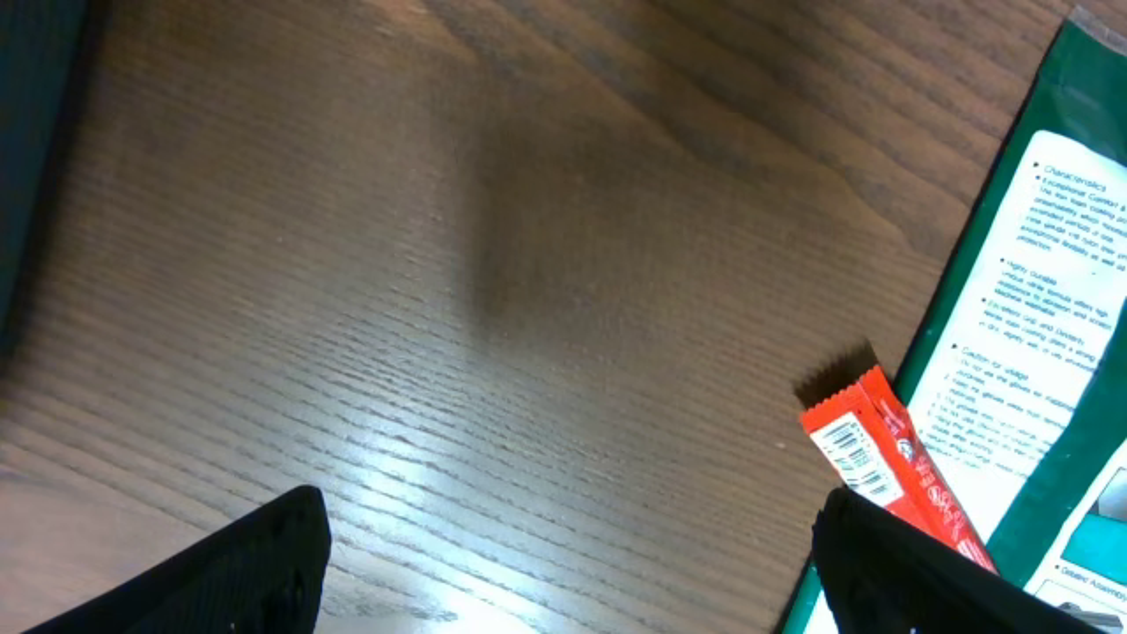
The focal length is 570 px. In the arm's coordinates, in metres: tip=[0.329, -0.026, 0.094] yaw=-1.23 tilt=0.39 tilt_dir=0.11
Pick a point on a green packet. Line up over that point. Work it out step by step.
Green packet: at (1011, 381)
Going straight down, the gripper lands at: (538, 392)
Gap right in the picture: about 0.161 m
Gap up in the picture: about 0.005 m
Picture right, in the arm's axes = (cos(yaw), sin(yaw)) = (cos(-1.23), sin(-1.23)) = (0.334, -0.942)
Picture up, in the arm's axes = (-sin(yaw), cos(yaw)) = (0.942, 0.334)
Move = gap right * picture right + gap up * picture up = 0.161 * (0.334, -0.942) + 0.005 * (0.942, 0.334) = (0.058, -0.150) m
New position = tip + move = (0.329, -0.026) + (0.058, -0.150) = (0.387, -0.176) m
Length of the move = sqrt(0.058^2 + (-0.150)^2) = 0.161 m
Lined up to begin with (within 0.02 m)? 0.161 >= 0.02, so no
